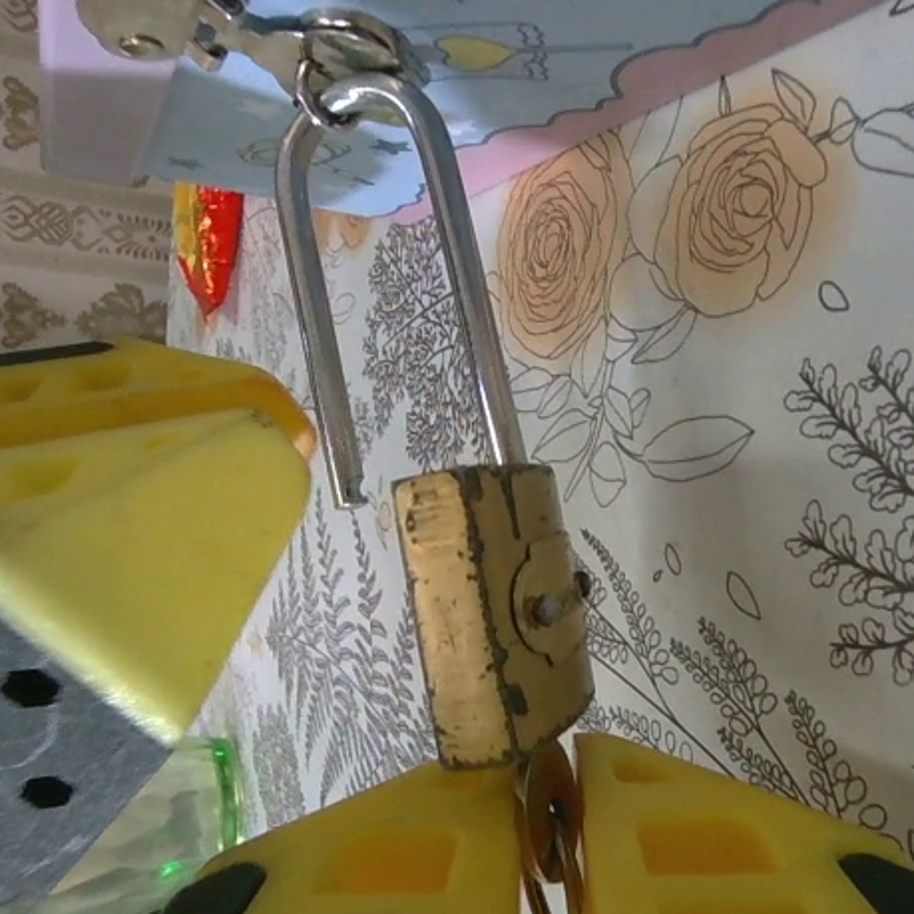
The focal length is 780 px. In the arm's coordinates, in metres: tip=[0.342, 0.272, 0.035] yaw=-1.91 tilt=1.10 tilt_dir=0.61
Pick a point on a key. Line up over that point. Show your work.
Key: pixel (550, 853)
Going straight down, the gripper lands at: (685, 748)
Gap right in the picture ≈ 0.011 m, ignoring height (the point only appears left of the landing spot because of the viewpoint)
Gap up in the picture ≈ -0.005 m
Picture right, in the arm's axes = (cos(yaw), sin(yaw)) = (cos(-1.91), sin(-1.91)) = (-0.333, -0.943)
Picture up, in the arm's axes = (-sin(yaw), cos(yaw)) = (0.943, -0.333)
Move = gap right · picture right + gap up · picture up = 0.011 · (-0.333, -0.943) + (-0.005) · (0.943, -0.333) = (-0.008, -0.009) m
Goal = tip + move = (0.342, 0.272) + (-0.008, -0.009) = (0.334, 0.263) m
Distance to move = √((-0.008)² + (-0.009)²) = 0.012 m
Lined up before moving (within 0.02 m)? 0.012 < 0.02, so yes
